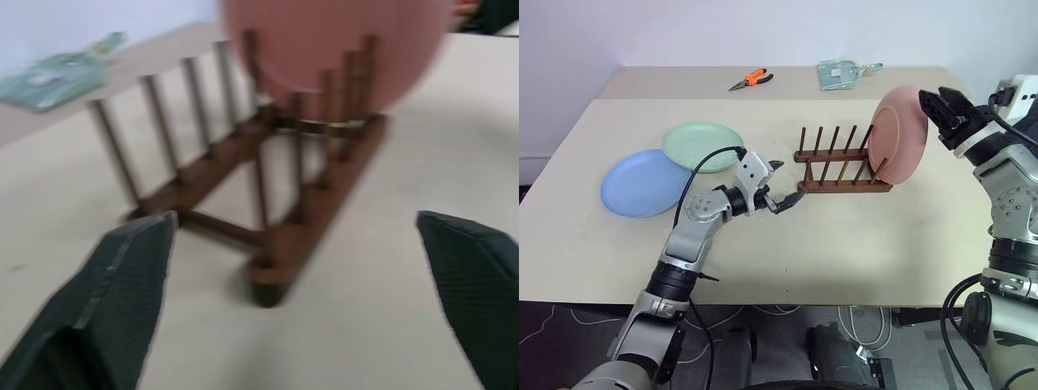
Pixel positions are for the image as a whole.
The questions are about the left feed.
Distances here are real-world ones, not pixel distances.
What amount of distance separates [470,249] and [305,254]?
0.422ft

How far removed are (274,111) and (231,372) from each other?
243 millimetres

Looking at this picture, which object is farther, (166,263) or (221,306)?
(221,306)

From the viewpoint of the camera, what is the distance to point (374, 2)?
245 mm

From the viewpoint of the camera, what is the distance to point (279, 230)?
0.664 feet

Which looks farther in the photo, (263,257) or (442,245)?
(263,257)

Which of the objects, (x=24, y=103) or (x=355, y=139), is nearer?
(x=355, y=139)

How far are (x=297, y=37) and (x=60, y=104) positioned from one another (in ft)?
1.14

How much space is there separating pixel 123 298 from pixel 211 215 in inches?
6.99

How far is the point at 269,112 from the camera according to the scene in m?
0.33

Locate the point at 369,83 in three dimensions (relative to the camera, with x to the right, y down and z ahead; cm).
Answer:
(8.4, -8.6, 26.4)

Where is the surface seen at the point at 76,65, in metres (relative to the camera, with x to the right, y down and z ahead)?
(-0.277, -0.196, 0.520)

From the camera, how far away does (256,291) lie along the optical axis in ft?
0.59

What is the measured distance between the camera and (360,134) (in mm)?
283

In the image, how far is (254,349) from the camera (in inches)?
6.33

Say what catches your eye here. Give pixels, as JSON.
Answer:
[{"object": "rack", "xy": [274, 209]}]

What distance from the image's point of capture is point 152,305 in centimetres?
8.4

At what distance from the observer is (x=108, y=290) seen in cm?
6.3
